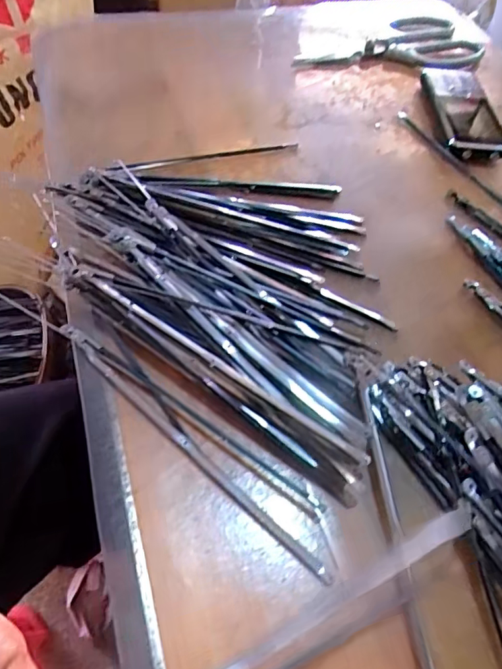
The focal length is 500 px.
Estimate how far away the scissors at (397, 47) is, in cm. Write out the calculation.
Edges: (293, 58), (481, 59)
True size across the line of sight ~ 19.6 cm
Apparent size = sqrt((481 - 293)**2 + (59 - 58)**2) = 188 px
Distance from the camera = focal length * true size / apparent size = 500 * 19.6 / 188 = 52.1 cm
